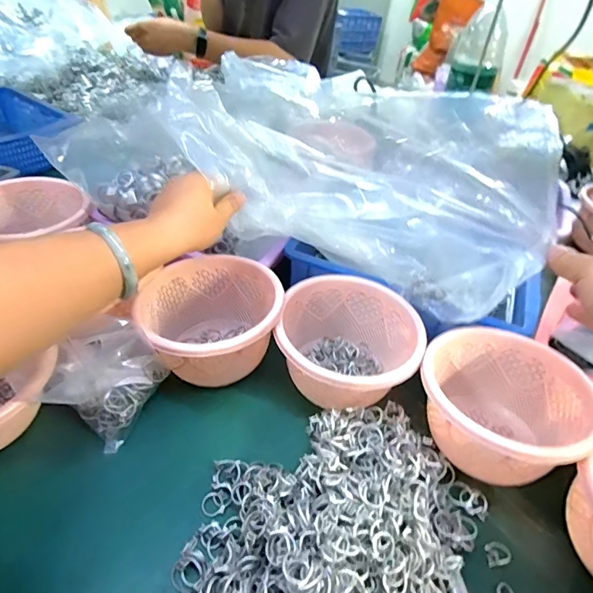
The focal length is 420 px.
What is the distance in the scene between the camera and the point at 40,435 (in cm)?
38.4

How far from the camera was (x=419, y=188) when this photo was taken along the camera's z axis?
48.6 cm

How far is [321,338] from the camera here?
50.0 cm

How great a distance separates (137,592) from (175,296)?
0.28m

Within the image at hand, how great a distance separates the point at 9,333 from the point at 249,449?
0.23m

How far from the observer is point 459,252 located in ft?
1.47

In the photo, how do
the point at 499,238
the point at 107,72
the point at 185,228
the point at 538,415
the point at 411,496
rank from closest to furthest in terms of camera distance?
the point at 411,496 < the point at 185,228 < the point at 538,415 < the point at 499,238 < the point at 107,72

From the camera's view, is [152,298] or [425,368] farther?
[152,298]

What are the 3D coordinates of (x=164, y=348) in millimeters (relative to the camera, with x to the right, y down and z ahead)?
(-117, 46, 369)

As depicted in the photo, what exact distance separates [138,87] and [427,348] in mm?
930

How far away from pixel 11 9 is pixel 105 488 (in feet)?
4.08

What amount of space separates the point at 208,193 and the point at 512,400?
1.224ft

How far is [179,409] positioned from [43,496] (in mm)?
129

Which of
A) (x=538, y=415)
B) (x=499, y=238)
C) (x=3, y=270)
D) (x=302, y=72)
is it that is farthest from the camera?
(x=302, y=72)

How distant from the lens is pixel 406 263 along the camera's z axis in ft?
1.46

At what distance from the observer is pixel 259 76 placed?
0.78 meters

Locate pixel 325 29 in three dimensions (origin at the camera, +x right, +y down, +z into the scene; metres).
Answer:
(0.074, -0.691, 1.079)

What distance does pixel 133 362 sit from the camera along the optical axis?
363 millimetres

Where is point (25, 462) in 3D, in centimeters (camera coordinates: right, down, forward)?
(-23.9, 14.6, 36.7)

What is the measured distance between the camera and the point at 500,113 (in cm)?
51.6

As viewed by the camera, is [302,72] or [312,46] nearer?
[302,72]

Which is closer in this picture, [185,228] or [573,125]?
[185,228]

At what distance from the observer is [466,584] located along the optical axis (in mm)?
335
